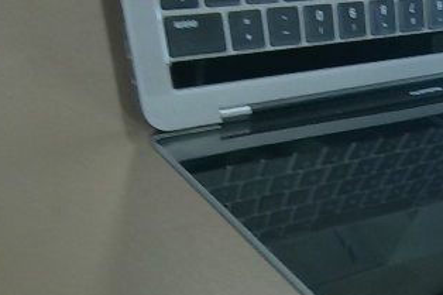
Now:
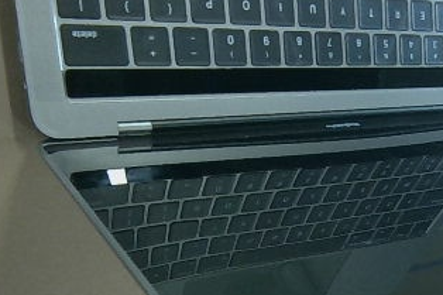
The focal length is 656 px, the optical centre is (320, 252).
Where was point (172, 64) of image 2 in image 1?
[267, 46]
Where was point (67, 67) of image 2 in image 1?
[171, 59]
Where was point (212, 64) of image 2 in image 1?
[303, 42]
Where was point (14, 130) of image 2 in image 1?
[125, 125]
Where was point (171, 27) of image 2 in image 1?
[264, 9]
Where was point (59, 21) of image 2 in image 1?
[163, 14]
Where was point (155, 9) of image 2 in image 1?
out of view
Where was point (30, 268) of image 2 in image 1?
[147, 256]
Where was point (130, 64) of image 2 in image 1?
[228, 50]
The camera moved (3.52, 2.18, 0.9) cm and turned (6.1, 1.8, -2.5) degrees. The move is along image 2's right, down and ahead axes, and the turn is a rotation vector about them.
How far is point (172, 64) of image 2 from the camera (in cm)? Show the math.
In image 1: (267, 46)
Lens distortion: small
With the camera's turn undone = (267, 46) rotated by (-6.1, -1.8, 2.5) degrees = (255, 118)
Disparity in x = 255 - 172 = 83 px
Pixels from centre = 255 - 320 = -65 px
Depth = (focal length * move right - pixels from centre * move ahead) / disparity = (656 * 3.52 - (-65) * 0.9) / 83 = (2309.12 - (-58.5)) / 83 = 2367.62 / 83 = 28.5 cm
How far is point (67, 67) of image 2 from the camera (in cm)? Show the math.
In image 1: (171, 59)
Lens distortion: small
With the camera's turn undone = (171, 59) rotated by (-6.1, -1.8, 2.5) degrees = (160, 125)
Disparity in x = 160 - 67 = 93 px
Pixels from centre = 160 - 320 = -160 px
Depth = (focal length * move right - pixels from centre * move ahead) / disparity = (656 * 3.52 - (-160) * 0.9) / 93 = (2309.12 - (-144)) / 93 = 2453.12 / 93 = 26.4 cm
